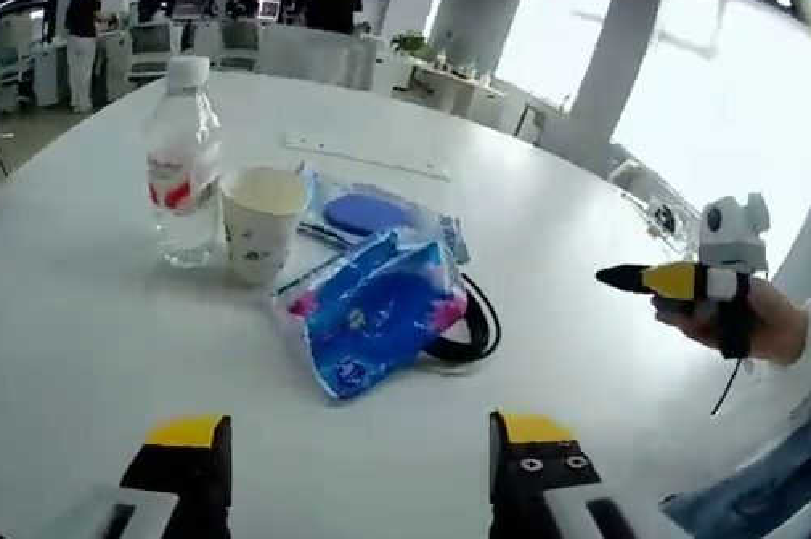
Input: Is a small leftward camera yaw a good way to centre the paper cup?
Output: Yes.
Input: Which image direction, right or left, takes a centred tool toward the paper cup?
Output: Left.
